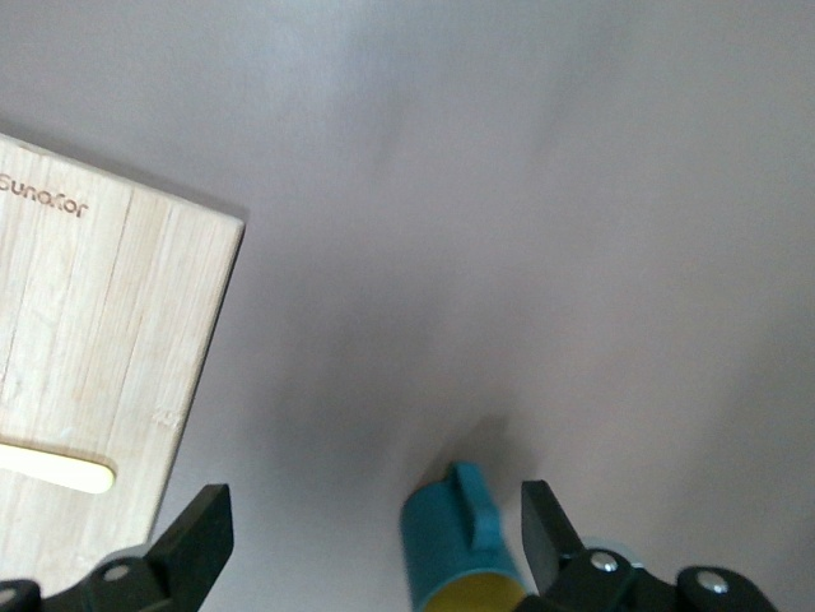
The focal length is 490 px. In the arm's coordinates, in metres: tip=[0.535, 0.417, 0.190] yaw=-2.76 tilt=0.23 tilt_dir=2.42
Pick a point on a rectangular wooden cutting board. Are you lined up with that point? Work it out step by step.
Rectangular wooden cutting board: pixel (117, 267)
Where the gripper would land: (363, 308)
Gap right in the image ≈ -0.146 m
Gap up in the image ≈ 0.041 m
Image right, in the arm's axes = (cos(yaw), sin(yaw)) = (cos(-2.76), sin(-2.76)) = (-0.928, -0.372)
Image up, in the arm's axes = (-sin(yaw), cos(yaw)) = (0.372, -0.928)
Move = gap right × image right + gap up × image up = -0.146 × (-0.928, -0.372) + 0.041 × (0.372, -0.928) = (0.151, 0.016) m
Target = tip + move = (0.535, 0.417) + (0.151, 0.016) = (0.686, 0.433) m
Distance to move = √(0.151² + 0.016²) = 0.152 m
Lined up (within 0.02 m)? 0.152 ≥ 0.02, so no
